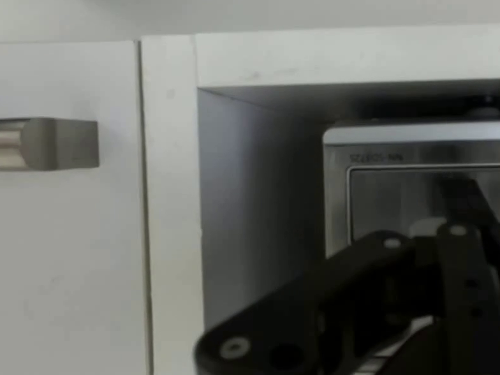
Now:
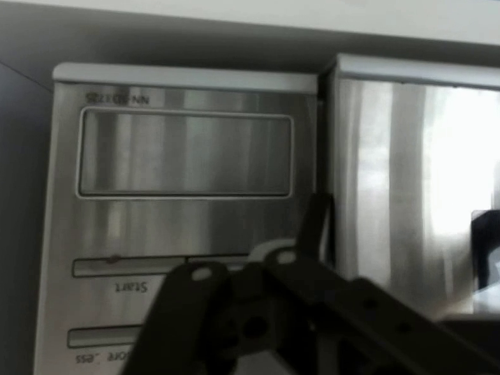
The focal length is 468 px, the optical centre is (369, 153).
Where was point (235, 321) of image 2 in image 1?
on the gripper
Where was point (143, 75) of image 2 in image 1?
[398, 134]
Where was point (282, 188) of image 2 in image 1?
out of view
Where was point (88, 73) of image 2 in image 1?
[353, 136]
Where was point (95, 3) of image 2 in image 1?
[360, 78]
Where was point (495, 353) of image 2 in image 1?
on the gripper
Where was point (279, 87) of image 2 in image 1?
out of view
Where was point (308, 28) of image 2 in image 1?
out of view
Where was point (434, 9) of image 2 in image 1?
out of view
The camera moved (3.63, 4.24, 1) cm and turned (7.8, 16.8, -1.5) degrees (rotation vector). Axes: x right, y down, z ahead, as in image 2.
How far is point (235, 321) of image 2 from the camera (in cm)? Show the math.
Same point in image 1: it moves with the camera, so can't triangulate
Depth ≈ 11.1 cm
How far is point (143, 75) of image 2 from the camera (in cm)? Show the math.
Same point in image 1: (398, 134)
Lens distortion: small
Corrected for the turn = (398, 134) rotated by (-7.8, -16.8, 1.5) degrees = (258, 198)
Disparity in y = 198 − 75 = 123 px
Pixels from centre = 198 − 153 = 45 px
Depth = (focal length × move down − pixels from centre × move ahead) / disparity = (468 × 4.24 − 45 × 1) / 123 = (1984.32 − 45) / 123 = 1939.32 / 123 = 15.8 cm
